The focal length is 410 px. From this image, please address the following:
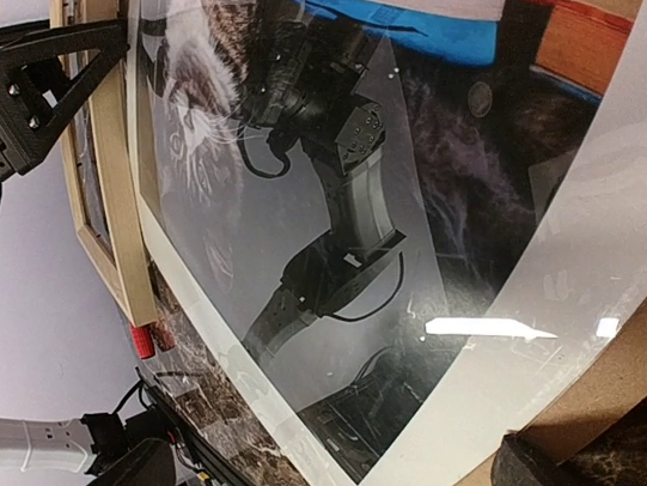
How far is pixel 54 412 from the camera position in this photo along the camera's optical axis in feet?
2.09

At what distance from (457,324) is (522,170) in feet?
0.14

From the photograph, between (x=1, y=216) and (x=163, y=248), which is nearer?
(x=163, y=248)

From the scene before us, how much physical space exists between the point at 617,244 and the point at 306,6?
0.10 metres

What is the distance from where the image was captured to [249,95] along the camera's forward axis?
137mm

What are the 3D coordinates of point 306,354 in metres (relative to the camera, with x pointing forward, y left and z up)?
(0.156, 0.007, -0.044)

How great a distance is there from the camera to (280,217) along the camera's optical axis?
0.467ft

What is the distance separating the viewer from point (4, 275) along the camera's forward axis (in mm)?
600

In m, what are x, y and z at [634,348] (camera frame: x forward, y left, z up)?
(0.060, -0.059, -0.019)

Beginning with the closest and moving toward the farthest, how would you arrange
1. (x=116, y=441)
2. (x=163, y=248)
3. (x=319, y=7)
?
(x=319, y=7) < (x=163, y=248) < (x=116, y=441)

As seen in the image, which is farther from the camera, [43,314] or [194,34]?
[43,314]

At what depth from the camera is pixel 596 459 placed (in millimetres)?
69

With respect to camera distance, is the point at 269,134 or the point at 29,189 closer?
the point at 269,134

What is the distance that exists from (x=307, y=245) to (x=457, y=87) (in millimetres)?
73

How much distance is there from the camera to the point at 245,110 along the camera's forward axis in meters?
0.14

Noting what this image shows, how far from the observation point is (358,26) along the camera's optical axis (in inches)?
3.62

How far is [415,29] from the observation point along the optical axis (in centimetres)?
8.0

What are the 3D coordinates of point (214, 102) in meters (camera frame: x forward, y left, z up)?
(0.159, 0.045, 0.058)

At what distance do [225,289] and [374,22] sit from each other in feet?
0.49

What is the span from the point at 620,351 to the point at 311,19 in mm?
110

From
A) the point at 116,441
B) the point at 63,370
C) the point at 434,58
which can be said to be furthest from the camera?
the point at 63,370

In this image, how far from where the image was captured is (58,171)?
0.66m

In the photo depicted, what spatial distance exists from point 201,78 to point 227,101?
26 millimetres
